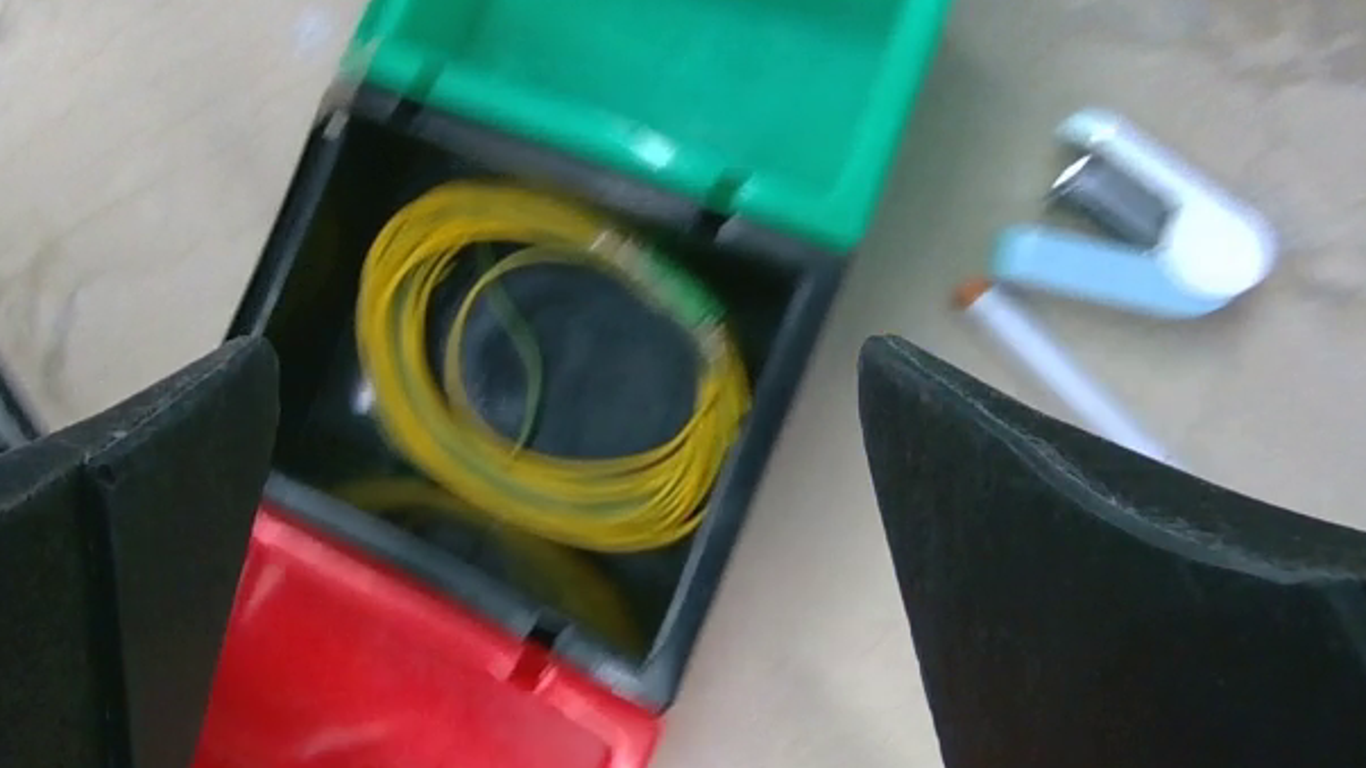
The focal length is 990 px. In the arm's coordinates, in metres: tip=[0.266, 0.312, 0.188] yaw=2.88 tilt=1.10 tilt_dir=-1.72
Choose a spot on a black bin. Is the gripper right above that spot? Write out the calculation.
Black bin: pixel (304, 250)
Going straight down, the gripper lands at: (696, 401)
Gap right in the image ~ -0.120 m
Gap up in the image ~ 0.049 m
Image right, in the arm's axes = (cos(yaw), sin(yaw)) = (cos(2.88), sin(2.88)) = (-0.966, 0.259)
Image up, in the arm's axes = (-sin(yaw), cos(yaw)) = (-0.259, -0.966)
Move = gap right * image right + gap up * image up = -0.120 * (-0.966, 0.259) + 0.049 * (-0.259, -0.966) = (0.103, -0.078) m
Goal = tip + move = (0.266, 0.312) + (0.103, -0.078) = (0.369, 0.234) m
Length of the move = sqrt(0.103**2 + (-0.078)**2) = 0.129 m
Lined up (within 0.02 m)? 0.129 >= 0.02, so no
